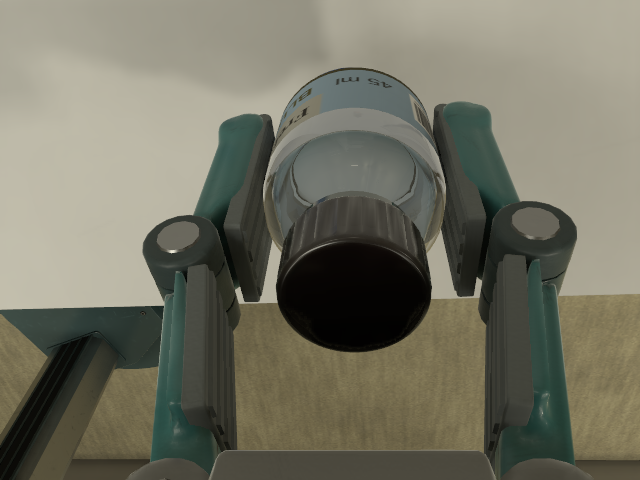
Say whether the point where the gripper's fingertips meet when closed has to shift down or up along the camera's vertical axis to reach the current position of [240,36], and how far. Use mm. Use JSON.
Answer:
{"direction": "up", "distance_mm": 53}

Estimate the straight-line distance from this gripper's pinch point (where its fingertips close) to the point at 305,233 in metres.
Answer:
0.045

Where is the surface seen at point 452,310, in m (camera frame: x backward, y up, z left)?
(-1.234, -0.161, -0.303)

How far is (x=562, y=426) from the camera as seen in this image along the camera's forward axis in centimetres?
7.9

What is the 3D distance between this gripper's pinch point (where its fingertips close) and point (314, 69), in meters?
0.068

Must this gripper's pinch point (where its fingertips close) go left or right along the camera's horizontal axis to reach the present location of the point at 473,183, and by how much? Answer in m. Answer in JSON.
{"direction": "right", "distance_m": 0.023}

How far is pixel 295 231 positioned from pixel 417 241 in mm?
22

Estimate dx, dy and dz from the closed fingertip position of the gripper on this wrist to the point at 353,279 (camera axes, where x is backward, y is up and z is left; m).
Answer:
(0.042, -0.022, 0.003)

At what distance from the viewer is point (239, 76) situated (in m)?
0.189

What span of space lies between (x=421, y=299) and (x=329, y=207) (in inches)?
0.91

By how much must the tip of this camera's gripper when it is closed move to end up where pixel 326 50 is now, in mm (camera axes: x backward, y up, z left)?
(-47, 49, 6)

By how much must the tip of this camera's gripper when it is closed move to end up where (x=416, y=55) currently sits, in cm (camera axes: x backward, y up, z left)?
(-4.6, 4.7, -2.4)

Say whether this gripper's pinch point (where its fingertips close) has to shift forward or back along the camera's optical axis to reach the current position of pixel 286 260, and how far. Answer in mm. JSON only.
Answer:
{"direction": "back", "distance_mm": 41}

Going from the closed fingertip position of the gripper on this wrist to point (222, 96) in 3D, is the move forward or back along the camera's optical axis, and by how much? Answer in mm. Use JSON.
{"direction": "forward", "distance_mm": 58}

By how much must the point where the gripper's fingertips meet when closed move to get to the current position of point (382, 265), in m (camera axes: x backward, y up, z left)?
(0.044, -0.020, -0.002)

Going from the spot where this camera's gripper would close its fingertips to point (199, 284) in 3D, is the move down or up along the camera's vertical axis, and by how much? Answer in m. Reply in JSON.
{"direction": "down", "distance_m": 0.023}

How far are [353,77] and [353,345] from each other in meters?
0.066

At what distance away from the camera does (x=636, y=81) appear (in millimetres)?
183

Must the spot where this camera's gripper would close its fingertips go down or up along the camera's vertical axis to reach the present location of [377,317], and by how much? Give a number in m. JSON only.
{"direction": "down", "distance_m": 0.029}

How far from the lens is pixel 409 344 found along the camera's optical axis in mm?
1305
